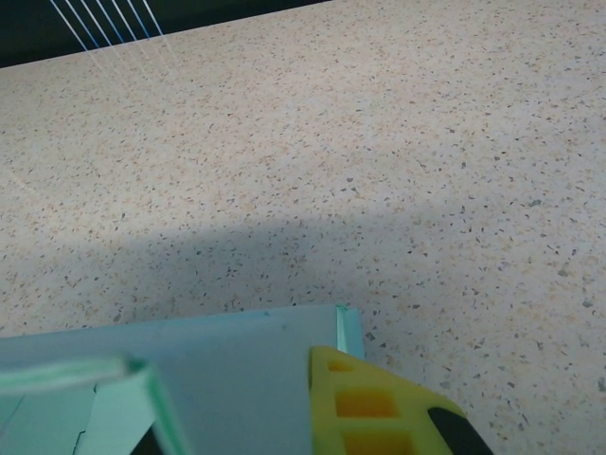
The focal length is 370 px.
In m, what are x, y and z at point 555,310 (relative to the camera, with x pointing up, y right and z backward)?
(-0.038, 0.120, -0.175)

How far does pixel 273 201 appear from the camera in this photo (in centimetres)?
25.2

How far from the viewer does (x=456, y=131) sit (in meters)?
0.251

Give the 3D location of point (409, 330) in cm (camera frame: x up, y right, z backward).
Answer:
(-4.9, 5.3, -18.5)

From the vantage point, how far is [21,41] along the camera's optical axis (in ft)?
1.568

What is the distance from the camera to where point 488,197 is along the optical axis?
0.711 feet

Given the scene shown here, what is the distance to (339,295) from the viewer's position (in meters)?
0.204

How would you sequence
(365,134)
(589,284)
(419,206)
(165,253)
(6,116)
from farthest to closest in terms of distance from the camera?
(6,116) > (365,134) > (165,253) > (419,206) > (589,284)

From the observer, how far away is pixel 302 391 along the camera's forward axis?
0.231ft

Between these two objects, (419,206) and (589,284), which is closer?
(589,284)

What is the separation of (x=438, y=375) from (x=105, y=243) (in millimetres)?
234

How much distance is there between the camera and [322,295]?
20.6 centimetres

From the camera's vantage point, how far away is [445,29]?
1.044 feet

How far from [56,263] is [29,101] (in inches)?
10.33

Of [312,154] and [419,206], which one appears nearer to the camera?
[419,206]

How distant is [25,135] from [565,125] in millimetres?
477

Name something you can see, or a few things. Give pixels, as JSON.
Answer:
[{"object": "flat panel", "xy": [209, 371]}]

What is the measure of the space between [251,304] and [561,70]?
26.8 centimetres
